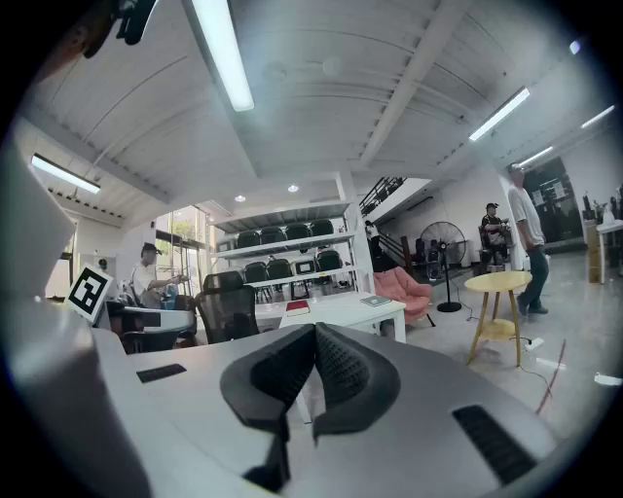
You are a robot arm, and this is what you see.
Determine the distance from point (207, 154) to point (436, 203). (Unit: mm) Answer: Estimated: 6236 millimeters.
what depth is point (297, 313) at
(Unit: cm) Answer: It's 111.1 centimeters away.
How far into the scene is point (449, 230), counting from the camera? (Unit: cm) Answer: Point (449, 230) sits about 194.4 centimeters away.
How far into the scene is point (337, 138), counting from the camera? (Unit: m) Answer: 2.043 meters, roughly.
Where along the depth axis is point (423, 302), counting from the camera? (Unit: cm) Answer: Roughly 165.4 centimeters from the viewpoint.
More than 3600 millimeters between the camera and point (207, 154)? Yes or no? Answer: No
